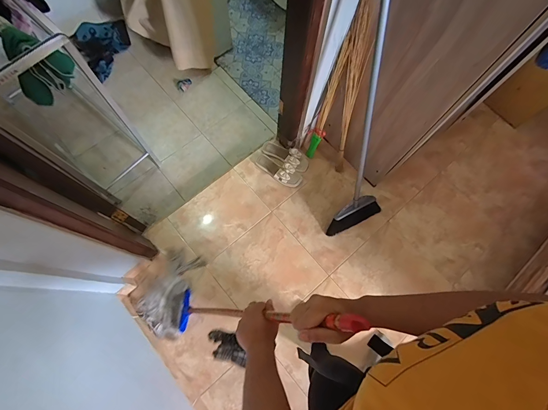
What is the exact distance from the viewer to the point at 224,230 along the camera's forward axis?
1.387 meters

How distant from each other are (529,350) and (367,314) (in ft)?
0.840

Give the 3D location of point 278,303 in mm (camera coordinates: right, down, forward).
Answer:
(20, 433, 1283)

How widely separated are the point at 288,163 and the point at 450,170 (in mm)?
843

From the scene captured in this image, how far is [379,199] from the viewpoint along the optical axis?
4.723 ft

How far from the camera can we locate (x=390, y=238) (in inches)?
55.21

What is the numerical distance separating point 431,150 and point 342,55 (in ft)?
2.629

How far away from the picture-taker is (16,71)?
2.484 ft

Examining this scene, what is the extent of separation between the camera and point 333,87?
1.145m

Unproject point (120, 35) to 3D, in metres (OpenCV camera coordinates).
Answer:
(-0.957, -1.058, 1.832)

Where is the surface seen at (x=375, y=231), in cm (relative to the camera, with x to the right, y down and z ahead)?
(49.0, 12.6, 140.8)

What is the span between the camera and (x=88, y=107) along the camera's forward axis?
1.664 m

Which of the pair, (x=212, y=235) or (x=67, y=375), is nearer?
(x=67, y=375)

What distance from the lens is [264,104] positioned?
1718 mm

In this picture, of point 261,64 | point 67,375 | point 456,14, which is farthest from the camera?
point 261,64

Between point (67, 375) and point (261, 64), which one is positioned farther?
point (261, 64)

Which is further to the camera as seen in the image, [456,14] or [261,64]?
[261,64]

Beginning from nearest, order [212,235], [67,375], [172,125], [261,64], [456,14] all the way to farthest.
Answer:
[67,375], [456,14], [212,235], [172,125], [261,64]

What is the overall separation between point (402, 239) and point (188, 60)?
57.96 inches

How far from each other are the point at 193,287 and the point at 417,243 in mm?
1062

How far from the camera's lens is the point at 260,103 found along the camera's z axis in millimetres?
1730

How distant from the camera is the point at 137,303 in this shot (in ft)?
4.047

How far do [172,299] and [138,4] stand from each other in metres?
1.460
